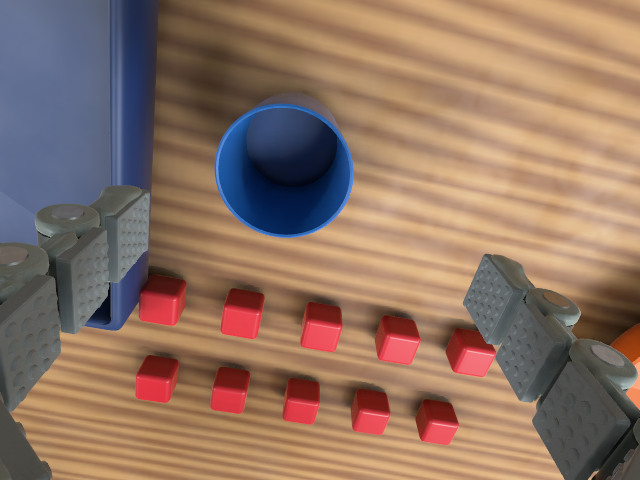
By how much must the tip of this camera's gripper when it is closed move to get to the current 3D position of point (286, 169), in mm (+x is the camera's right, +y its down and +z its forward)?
(-21, -49, 121)

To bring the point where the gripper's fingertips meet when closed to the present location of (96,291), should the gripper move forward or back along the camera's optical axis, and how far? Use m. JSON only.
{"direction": "back", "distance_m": 0.038}

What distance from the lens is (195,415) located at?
0.383 metres

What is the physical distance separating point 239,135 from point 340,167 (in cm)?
6.0

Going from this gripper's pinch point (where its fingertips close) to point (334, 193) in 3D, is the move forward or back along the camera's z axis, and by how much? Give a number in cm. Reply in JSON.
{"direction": "forward", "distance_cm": 8.4}

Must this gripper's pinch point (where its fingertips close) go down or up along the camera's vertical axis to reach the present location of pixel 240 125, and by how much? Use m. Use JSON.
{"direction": "up", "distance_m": 0.063}

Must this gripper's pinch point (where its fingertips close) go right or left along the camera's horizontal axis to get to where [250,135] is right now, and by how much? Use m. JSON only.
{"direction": "left", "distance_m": 0.042}

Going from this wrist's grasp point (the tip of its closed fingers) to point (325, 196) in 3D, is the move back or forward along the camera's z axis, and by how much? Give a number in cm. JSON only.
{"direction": "forward", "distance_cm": 9.4}

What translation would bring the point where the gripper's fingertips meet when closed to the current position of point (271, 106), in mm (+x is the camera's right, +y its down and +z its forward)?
(-21, -64, 42)

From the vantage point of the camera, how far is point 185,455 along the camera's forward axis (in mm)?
408

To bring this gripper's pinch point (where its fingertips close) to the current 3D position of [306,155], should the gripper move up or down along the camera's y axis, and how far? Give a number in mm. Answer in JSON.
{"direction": "up", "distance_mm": 57}

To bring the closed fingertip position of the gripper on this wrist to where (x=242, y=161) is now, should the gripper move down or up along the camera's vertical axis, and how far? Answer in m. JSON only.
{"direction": "up", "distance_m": 0.050}

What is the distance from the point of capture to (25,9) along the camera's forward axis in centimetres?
23.3

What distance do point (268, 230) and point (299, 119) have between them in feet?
0.255

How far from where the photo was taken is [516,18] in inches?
9.44

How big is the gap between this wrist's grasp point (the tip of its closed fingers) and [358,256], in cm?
16.2

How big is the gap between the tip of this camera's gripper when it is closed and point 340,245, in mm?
156

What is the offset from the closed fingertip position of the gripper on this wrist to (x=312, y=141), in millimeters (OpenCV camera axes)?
(-4, -65, 113)

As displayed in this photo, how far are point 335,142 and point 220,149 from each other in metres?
0.086

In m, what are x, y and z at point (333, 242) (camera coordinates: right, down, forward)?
(0.010, 0.002, 0.304)
